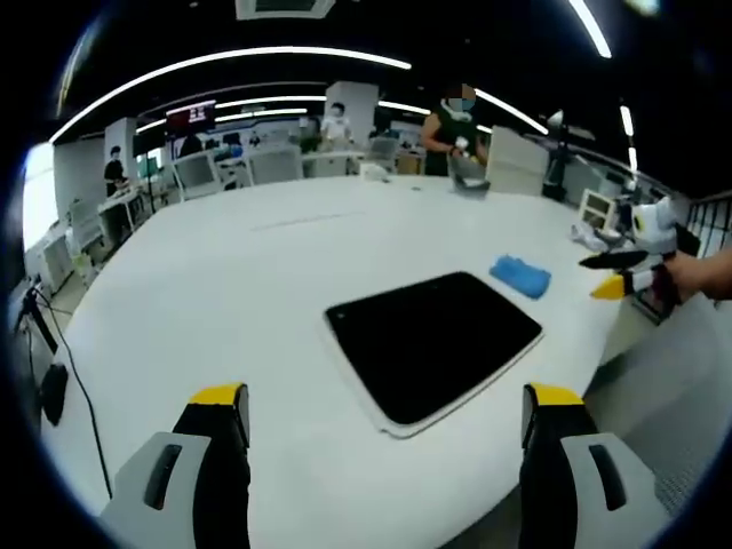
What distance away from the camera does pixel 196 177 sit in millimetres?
1465

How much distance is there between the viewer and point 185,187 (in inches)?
58.42

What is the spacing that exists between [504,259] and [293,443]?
1.310 ft

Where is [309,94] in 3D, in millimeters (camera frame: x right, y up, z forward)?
(-1613, 4294, 4248)

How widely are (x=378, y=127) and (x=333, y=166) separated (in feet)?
4.933

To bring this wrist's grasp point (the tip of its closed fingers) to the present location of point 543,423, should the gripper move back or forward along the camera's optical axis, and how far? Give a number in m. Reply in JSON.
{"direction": "back", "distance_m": 0.063}

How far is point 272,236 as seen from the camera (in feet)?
1.458

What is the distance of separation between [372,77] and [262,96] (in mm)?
2518

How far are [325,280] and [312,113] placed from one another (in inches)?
230.87

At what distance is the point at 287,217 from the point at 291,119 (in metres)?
5.553

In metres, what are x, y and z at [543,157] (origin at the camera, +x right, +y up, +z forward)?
(1.153, 0.860, 1.253)

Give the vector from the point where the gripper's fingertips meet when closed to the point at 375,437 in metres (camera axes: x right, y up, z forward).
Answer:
(0.000, -0.064, 0.027)

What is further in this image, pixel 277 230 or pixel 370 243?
pixel 277 230

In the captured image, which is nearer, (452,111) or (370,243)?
(370,243)

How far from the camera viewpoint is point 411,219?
57.9 centimetres

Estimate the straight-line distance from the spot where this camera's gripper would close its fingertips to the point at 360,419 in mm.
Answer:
69

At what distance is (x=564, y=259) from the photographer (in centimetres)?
46.9

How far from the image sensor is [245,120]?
403.9cm

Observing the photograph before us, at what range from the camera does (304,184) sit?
92.2 centimetres

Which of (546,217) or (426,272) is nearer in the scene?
(426,272)

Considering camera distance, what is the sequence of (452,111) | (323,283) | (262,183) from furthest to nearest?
(262,183), (452,111), (323,283)

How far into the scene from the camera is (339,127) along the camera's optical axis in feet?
11.890

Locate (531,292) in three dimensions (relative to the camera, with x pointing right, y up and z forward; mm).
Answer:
(229, -18, 316)

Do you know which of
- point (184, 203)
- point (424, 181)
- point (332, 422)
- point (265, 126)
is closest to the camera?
point (332, 422)

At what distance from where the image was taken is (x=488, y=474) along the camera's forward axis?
120mm

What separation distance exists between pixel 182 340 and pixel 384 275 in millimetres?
280

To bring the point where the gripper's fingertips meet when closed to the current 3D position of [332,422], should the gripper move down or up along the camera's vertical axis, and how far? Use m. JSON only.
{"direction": "down", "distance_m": 0.057}
